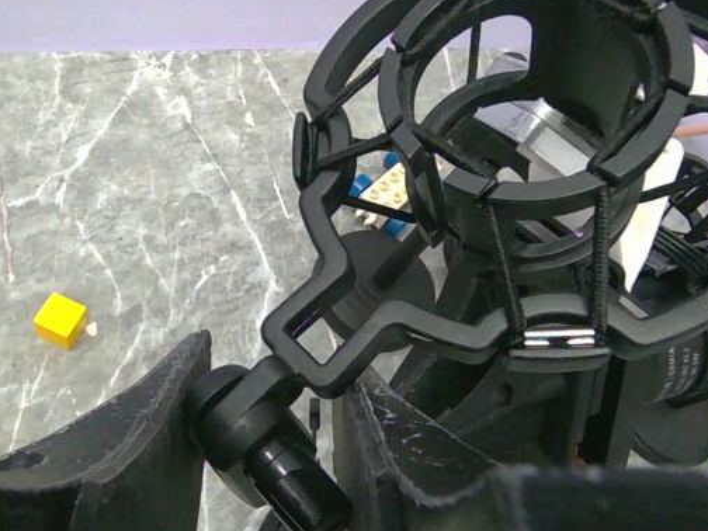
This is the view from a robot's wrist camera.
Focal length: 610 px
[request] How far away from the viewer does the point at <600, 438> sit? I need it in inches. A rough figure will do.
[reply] 9 in.
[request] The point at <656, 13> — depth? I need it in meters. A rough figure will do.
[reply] 0.12 m.
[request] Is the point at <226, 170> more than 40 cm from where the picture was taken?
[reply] Yes.
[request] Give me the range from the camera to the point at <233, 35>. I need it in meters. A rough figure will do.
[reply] 0.60 m.
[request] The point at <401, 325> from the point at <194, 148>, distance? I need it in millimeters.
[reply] 458 mm.
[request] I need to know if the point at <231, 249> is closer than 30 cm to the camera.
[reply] No.
